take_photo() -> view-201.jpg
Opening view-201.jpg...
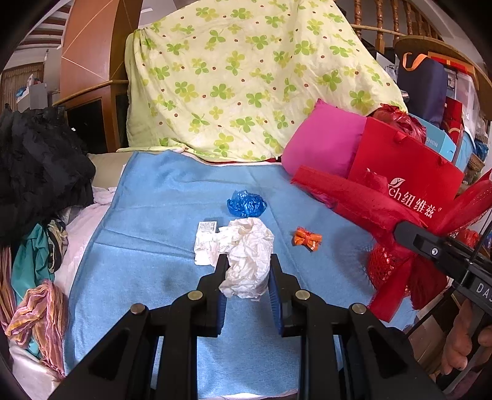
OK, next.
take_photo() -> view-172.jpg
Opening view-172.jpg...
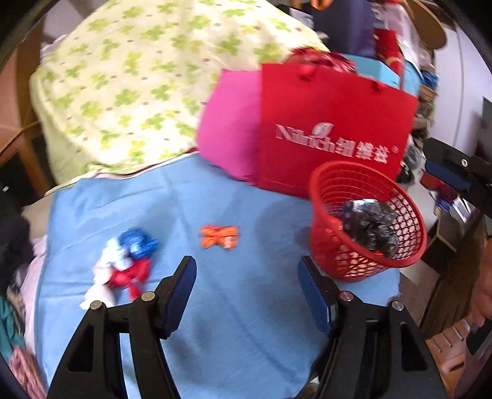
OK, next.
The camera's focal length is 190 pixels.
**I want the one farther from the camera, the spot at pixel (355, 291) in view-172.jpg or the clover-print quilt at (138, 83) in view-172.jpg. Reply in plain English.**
Looks like the clover-print quilt at (138, 83) in view-172.jpg.

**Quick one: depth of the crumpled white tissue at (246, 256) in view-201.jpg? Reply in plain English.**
Its depth is about 4.1 inches.

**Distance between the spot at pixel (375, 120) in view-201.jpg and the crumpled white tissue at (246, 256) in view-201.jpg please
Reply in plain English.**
Close to 19.7 inches.

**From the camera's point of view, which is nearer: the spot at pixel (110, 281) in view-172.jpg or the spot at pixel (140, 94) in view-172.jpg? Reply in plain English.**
It looks like the spot at pixel (110, 281) in view-172.jpg is nearer.

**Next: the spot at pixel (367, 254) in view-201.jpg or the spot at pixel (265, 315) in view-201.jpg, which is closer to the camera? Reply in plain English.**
The spot at pixel (265, 315) in view-201.jpg, I think.

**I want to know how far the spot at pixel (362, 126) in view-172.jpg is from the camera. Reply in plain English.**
Looks like 11.2 inches.

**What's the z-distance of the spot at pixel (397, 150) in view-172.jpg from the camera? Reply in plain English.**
11.5 inches, roughly.

